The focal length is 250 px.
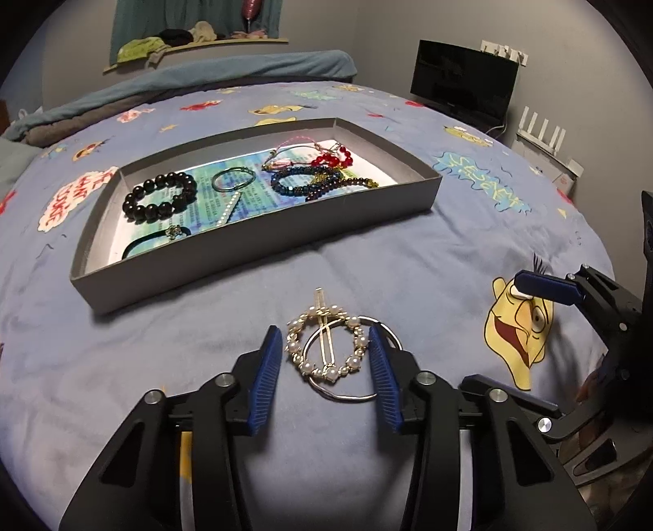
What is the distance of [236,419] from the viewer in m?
0.062

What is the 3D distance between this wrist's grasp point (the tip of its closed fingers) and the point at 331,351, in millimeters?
12

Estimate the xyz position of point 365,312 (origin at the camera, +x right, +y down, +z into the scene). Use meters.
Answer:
(0.022, 0.023, 0.136)

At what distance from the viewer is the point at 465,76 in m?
0.977

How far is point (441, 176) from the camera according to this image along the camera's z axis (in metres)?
0.194

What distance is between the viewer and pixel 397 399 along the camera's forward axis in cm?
7.2

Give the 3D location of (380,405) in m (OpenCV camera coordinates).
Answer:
(0.025, 0.064, 0.104)

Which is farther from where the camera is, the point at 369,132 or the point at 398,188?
the point at 369,132

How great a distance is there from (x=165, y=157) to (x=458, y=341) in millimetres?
331

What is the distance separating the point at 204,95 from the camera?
68.0 cm

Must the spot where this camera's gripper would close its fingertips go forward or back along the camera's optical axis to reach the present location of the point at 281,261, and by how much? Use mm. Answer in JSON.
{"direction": "forward", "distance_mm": 27}

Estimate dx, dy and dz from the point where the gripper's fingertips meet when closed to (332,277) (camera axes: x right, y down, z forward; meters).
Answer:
(0.003, -0.030, 0.023)

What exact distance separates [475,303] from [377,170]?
18.2 centimetres

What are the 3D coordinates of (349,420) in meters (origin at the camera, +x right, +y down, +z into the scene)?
(0.010, 0.068, 0.100)

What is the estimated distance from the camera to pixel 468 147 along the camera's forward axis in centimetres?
42.0

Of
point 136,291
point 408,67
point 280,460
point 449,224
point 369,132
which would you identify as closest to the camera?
point 280,460

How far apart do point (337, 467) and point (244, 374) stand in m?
0.060

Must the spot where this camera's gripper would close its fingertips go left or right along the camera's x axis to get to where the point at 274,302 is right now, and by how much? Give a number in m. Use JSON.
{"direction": "left", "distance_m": 0.029}

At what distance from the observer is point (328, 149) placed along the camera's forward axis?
0.294 metres

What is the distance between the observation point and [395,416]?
6.8cm

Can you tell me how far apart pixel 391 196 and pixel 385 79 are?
2112 mm

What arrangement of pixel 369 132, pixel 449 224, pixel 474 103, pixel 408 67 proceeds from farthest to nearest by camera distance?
pixel 408 67, pixel 474 103, pixel 369 132, pixel 449 224

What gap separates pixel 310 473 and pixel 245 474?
0.029 m

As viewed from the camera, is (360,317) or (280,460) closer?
(280,460)

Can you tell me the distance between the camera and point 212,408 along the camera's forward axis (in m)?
0.062

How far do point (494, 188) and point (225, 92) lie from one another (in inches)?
36.07
